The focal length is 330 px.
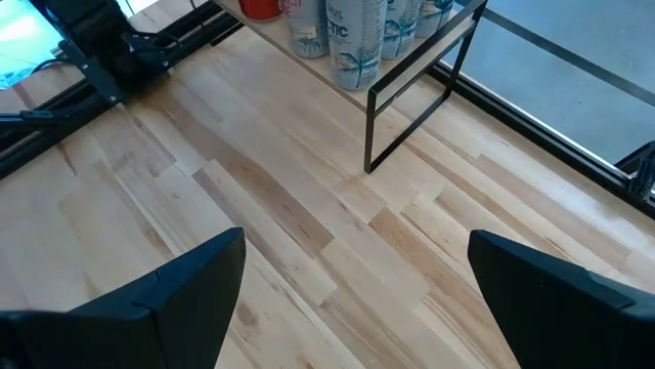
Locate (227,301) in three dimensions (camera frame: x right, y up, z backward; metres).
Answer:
(-0.029, -0.032, -0.091)

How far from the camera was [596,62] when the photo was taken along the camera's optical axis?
1673 mm

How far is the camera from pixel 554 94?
62.99 inches

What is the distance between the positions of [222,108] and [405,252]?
15.15 inches

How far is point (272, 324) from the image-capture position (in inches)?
16.44

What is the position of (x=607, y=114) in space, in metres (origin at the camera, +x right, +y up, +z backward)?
(1.279, 0.329, -1.537)

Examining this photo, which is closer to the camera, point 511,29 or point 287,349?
point 287,349

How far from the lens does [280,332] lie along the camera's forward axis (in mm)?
413

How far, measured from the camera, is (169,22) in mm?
665

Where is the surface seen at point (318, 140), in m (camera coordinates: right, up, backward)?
(-0.024, 0.070, -0.531)

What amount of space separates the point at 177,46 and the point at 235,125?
0.713 feet

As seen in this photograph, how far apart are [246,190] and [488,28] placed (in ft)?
6.096

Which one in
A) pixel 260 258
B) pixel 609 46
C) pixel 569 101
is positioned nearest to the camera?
pixel 260 258

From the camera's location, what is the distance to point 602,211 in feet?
1.500

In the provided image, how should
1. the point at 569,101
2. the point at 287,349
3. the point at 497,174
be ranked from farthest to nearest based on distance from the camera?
the point at 569,101
the point at 497,174
the point at 287,349

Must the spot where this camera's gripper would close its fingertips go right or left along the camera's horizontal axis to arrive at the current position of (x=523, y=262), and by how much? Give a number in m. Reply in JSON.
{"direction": "right", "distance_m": 0.036}

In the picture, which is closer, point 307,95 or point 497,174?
point 497,174

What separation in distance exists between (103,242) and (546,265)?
55.6cm

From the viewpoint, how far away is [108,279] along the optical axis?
0.452 meters

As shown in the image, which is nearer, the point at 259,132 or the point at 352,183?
the point at 352,183

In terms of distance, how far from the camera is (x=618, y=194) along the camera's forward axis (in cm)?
46.1

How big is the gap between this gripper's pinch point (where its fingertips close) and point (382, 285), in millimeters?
345

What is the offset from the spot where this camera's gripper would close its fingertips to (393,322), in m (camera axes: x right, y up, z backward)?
(0.063, -0.153, -0.303)

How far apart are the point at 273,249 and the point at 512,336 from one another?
39.8 cm

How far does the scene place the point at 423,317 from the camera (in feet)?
1.354

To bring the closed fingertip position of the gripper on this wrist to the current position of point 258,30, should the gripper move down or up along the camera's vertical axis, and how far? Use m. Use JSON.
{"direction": "up", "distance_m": 0.224}

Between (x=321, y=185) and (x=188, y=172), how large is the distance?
0.694 feet
